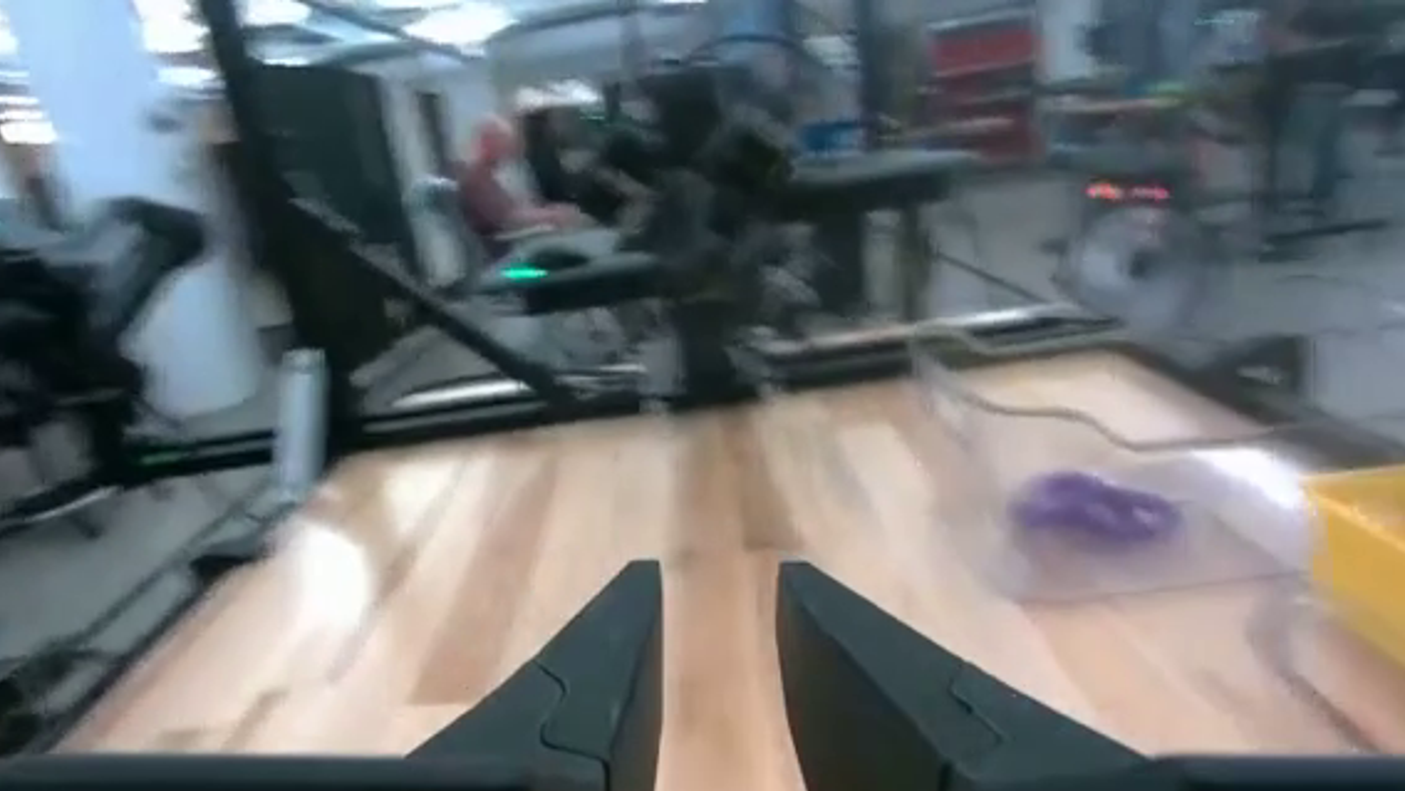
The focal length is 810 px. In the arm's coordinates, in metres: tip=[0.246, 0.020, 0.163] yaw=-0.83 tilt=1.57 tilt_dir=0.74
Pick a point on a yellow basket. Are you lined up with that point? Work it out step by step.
Yellow basket: at (1374, 504)
Spot straight below the gripper: below the picture
Error right in the picture ≈ 0.296 m
Error up in the picture ≈ 0.221 m
Picture right, in the arm's axes = (cos(yaw), sin(yaw)) = (cos(-0.83), sin(-0.83)) = (0.675, -0.738)
Picture up, in the arm's axes = (-sin(yaw), cos(yaw)) = (0.738, 0.675)
Move = error right × picture right + error up × picture up = 0.296 × (0.675, -0.738) + 0.221 × (0.738, 0.675) = (0.363, -0.069) m
New position = tip + move = (0.246, 0.020) + (0.363, -0.069) = (0.609, -0.049) m
Length of the move = √(0.363² + (-0.069)²) = 0.369 m
Lined up (within 0.02 m)? 0.369 ≥ 0.02, so no
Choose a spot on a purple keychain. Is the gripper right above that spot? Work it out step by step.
Purple keychain: at (1071, 499)
Spot straight below the gripper: below the picture
Error right in the picture ≈ 0.213 m
Error up in the picture ≈ 0.312 m
Picture right, in the arm's axes = (cos(yaw), sin(yaw)) = (cos(-0.83), sin(-0.83)) = (0.675, -0.738)
Picture up, in the arm's axes = (-sin(yaw), cos(yaw)) = (0.738, 0.675)
Move = error right × picture right + error up × picture up = 0.213 × (0.675, -0.738) + 0.312 × (0.738, 0.675) = (0.374, 0.053) m
New position = tip + move = (0.246, 0.020) + (0.374, 0.053) = (0.620, 0.073) m
Length of the move = √(0.374² + 0.053²) = 0.378 m
Lined up (within 0.02 m)? 0.378 ≥ 0.02, so no
